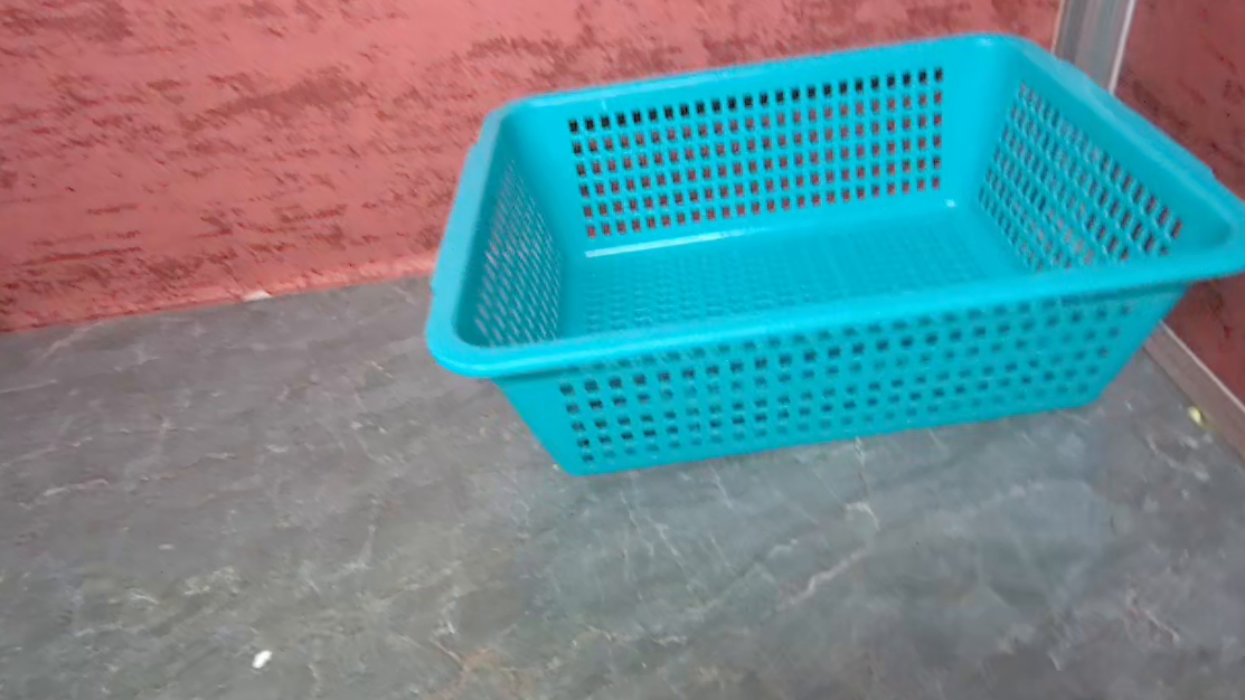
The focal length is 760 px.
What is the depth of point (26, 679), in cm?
33.1
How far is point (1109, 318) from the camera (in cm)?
32.8
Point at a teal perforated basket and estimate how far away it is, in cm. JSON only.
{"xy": [893, 238], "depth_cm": 51.1}
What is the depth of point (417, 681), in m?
0.31
